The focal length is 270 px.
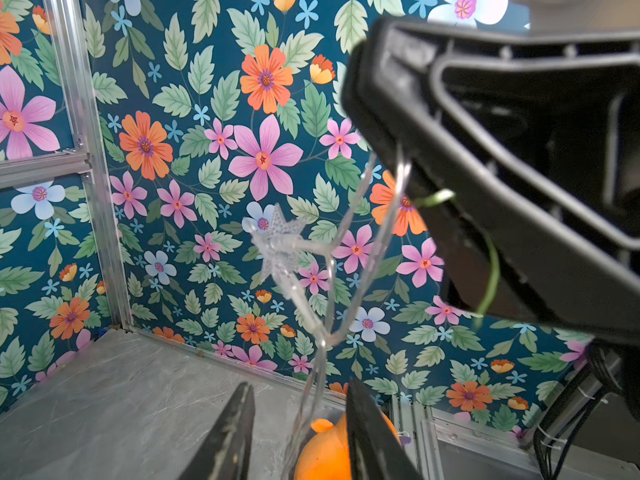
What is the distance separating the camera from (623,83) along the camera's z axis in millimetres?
67

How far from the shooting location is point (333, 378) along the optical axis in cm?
66.6

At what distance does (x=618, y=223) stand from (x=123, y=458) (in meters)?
0.660

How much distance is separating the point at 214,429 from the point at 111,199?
0.679 m

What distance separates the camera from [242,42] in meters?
0.405

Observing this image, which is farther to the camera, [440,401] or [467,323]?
[440,401]

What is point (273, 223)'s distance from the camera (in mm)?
521

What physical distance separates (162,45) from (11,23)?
0.676ft

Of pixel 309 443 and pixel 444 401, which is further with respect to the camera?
pixel 444 401

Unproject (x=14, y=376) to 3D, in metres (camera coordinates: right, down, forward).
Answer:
(-0.598, 0.250, 0.484)

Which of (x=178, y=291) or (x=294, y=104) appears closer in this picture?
(x=294, y=104)

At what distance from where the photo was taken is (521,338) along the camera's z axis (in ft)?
1.714

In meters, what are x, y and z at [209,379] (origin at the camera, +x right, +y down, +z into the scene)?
(-0.254, 0.299, 0.596)

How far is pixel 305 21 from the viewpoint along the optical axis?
38.0 centimetres

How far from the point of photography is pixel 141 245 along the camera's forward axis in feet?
2.000

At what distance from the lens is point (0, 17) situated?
35.9cm

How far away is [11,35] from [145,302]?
0.540m

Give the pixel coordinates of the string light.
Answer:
(324, 339)
